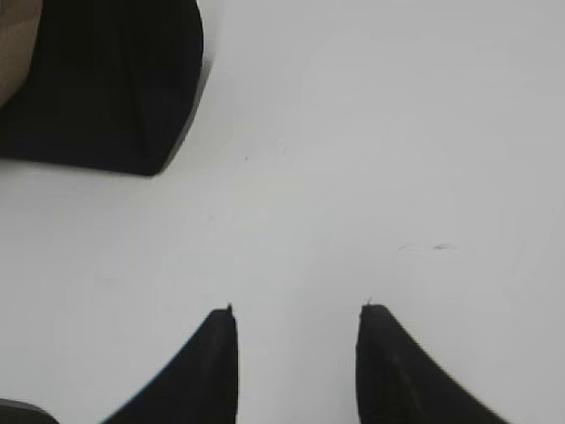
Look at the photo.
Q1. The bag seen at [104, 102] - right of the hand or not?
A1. Nope.

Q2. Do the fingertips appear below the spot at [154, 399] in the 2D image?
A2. Nope.

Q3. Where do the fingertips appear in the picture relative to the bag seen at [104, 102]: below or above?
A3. Below.

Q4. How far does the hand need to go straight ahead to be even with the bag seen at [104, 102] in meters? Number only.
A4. 0.267

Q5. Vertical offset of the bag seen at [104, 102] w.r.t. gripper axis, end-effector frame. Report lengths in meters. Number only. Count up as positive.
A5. 0.009

